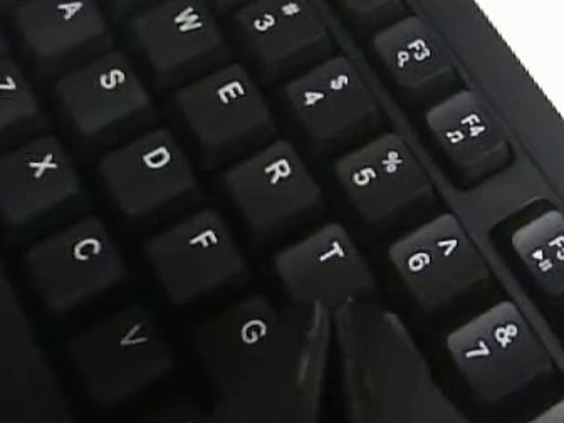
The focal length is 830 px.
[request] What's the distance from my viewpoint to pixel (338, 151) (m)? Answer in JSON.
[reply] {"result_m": 0.159}
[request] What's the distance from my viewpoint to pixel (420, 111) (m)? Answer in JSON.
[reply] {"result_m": 0.160}
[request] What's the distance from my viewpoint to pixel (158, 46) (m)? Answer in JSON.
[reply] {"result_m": 0.165}
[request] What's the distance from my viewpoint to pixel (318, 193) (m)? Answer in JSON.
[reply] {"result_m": 0.155}
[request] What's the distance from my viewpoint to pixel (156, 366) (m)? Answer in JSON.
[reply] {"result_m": 0.147}
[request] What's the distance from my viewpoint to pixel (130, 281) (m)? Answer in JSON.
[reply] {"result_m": 0.152}
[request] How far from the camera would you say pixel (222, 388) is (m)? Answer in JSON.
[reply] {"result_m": 0.145}
